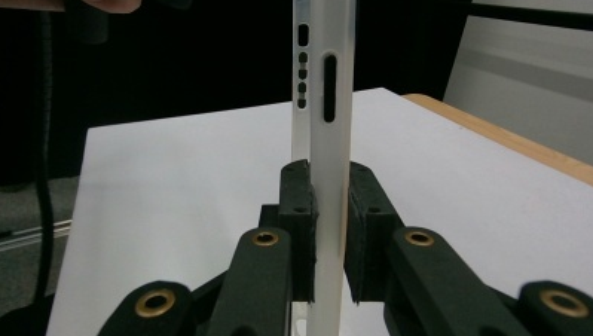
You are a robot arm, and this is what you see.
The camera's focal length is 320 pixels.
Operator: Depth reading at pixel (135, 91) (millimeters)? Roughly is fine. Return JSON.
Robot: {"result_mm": 942}
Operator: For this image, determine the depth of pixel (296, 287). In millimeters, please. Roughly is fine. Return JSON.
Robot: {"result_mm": 81}
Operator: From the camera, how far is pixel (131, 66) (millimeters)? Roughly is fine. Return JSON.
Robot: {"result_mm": 908}
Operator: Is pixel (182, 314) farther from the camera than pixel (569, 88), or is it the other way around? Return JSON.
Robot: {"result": "pixel (569, 88)"}
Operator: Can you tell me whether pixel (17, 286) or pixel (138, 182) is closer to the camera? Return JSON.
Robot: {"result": "pixel (138, 182)"}
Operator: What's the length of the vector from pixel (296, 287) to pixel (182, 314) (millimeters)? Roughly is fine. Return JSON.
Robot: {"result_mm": 33}
